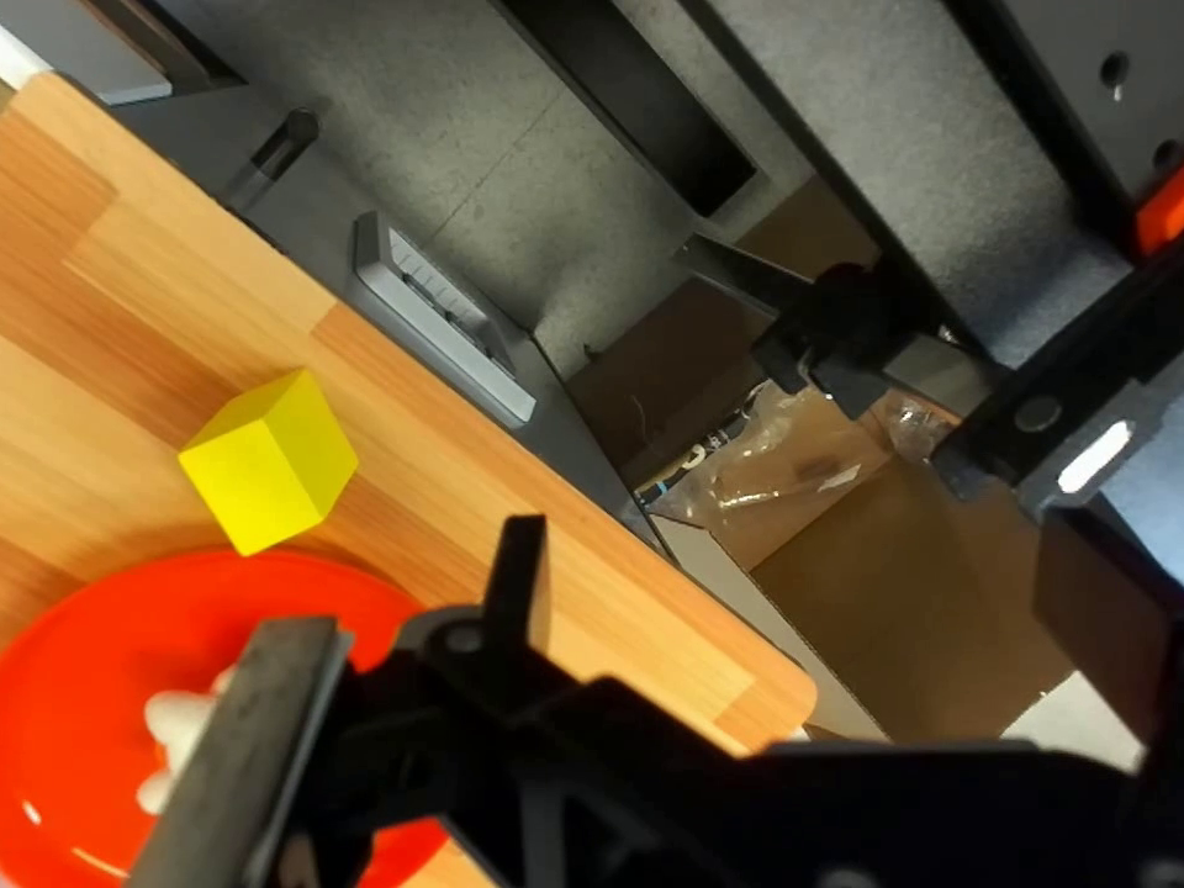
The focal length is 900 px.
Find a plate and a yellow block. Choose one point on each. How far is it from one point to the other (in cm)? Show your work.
Plate: at (78, 666), depth ≈ 32.7 cm
Yellow block: at (268, 464), depth ≈ 28.6 cm
Difference in the image plane ≈ 11.3 cm
Depth difference = 32.7 − 28.6 = 4.1 cm
Total distance = √(difference in the image plane² + depth difference²) = √(11.3² + 4.1²) = 12.0 cm
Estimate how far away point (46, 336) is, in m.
0.291
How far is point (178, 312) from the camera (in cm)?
29.8
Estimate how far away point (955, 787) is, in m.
0.092
